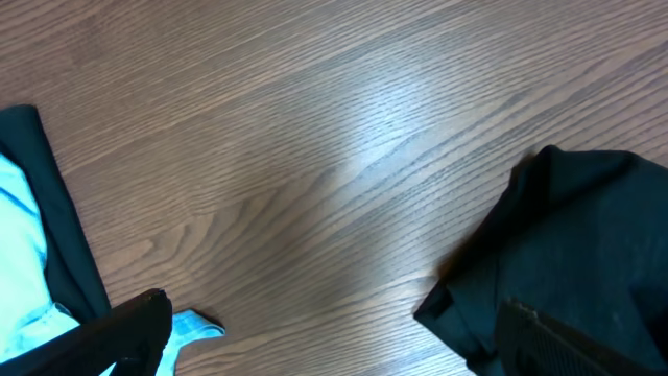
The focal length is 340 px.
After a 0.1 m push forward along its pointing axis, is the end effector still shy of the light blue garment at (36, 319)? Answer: Yes.
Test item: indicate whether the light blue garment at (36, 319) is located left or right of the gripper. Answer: left
